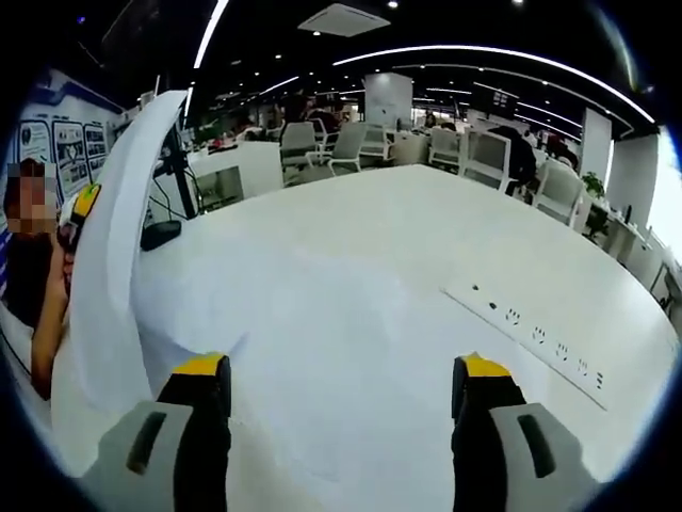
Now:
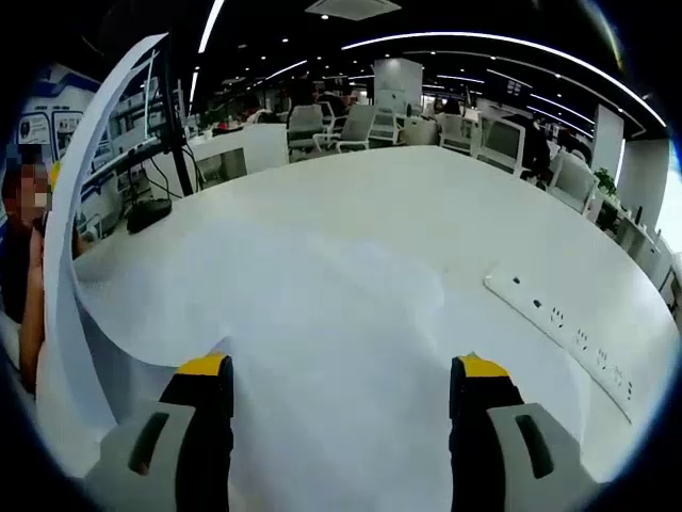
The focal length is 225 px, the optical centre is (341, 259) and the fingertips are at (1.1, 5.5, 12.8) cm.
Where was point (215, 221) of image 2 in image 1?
[221, 241]
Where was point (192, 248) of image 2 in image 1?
[204, 266]
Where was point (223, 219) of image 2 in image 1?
[227, 239]
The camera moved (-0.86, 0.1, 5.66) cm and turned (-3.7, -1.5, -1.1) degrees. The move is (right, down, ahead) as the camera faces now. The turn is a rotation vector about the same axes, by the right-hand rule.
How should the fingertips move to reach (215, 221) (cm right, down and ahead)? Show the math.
Same point in image 1: (221, 241)
Lens distortion: too large to triangulate
Estimated depth: about 27.8 cm
Right of the camera: about -17.7 cm
Down from the camera: about -5.3 cm
From the fingertips = (right, down, depth) - fingertips = (-17.7, -5.3, 27.8) - (1.1, 5.5, 12.8) = (-18.8, -10.8, 15.0) cm
Would the fingertips close on that exact spot? no
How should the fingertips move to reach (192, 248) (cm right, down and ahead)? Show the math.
Same point in image 1: (204, 266)
Lens distortion: too large to triangulate
Estimated depth: about 22.8 cm
Right of the camera: about -18.0 cm
Down from the camera: about -1.3 cm
From the fingertips = (right, down, depth) - fingertips = (-18.0, -1.3, 22.8) - (1.1, 5.5, 12.8) = (-19.1, -6.8, 10.0) cm
Would the fingertips close on that exact spot? no
